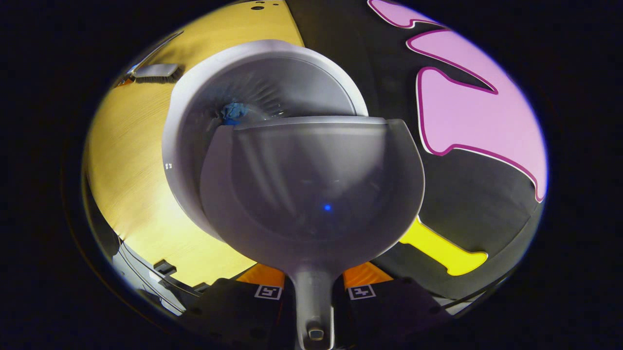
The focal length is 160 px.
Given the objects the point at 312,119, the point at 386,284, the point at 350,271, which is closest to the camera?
the point at 386,284

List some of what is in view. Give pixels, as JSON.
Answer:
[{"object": "tipped dustpan", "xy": [311, 189]}, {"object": "bin", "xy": [194, 97]}]

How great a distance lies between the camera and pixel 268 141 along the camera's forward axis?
0.144 metres

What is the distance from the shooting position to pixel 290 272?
89mm

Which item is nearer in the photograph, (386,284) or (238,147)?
(386,284)

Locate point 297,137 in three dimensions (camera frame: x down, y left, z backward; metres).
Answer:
(-0.045, 0.014, -0.144)

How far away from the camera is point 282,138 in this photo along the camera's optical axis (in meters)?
0.144

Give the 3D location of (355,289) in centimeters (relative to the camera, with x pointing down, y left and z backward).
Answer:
(6.6, -2.3, -6.0)

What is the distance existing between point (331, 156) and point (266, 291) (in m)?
0.134

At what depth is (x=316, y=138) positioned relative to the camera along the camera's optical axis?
145mm

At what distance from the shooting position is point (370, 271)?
0.082m

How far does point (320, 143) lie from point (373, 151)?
0.177ft

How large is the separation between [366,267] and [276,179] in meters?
0.116

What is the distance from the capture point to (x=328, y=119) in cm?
14.0

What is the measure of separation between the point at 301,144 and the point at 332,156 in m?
0.033

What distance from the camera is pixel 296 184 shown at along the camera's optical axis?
0.148 meters

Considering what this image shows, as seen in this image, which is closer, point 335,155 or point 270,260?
point 270,260

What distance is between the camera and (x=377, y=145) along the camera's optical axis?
146 millimetres
